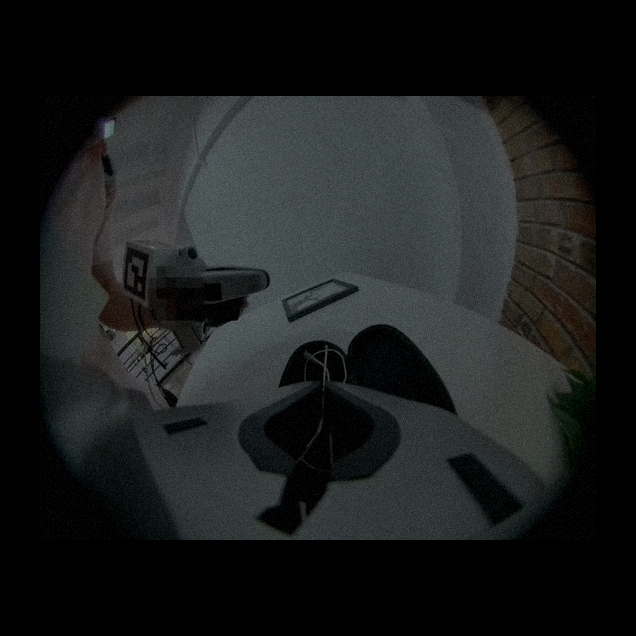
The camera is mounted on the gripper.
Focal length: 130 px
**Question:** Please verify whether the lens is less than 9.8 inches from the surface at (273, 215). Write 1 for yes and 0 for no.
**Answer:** 0

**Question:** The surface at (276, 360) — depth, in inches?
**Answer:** 8.6

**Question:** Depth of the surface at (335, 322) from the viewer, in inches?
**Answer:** 10.1

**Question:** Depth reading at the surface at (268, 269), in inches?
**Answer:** 34.2

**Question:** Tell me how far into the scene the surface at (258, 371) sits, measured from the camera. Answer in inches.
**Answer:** 8.1

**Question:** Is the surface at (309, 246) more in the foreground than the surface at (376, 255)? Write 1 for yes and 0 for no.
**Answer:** 0

